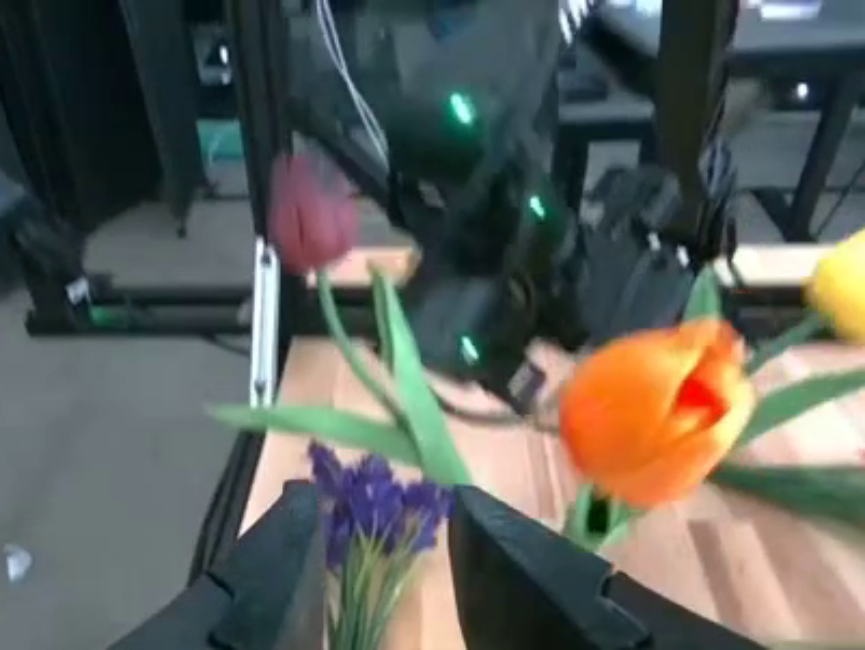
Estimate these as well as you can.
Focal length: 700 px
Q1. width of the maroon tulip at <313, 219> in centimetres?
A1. 3 cm.

